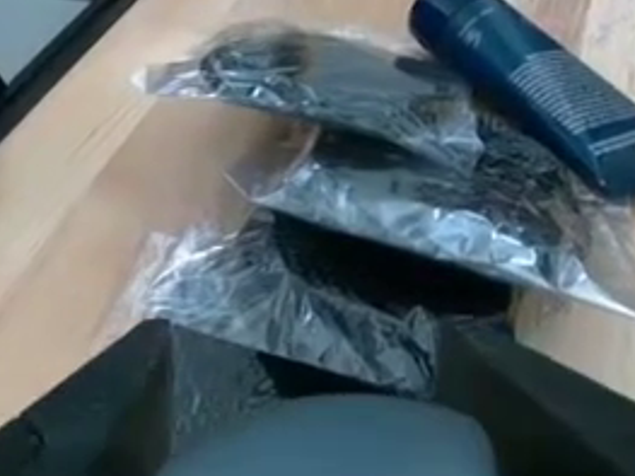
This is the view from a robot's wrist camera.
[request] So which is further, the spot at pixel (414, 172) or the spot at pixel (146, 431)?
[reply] the spot at pixel (414, 172)
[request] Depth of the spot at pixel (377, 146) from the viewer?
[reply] about 21.1 centimeters
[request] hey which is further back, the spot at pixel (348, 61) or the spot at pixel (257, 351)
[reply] the spot at pixel (348, 61)
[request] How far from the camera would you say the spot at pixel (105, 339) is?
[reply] about 20.5 centimeters
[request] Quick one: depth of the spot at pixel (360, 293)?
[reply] about 18.7 centimeters
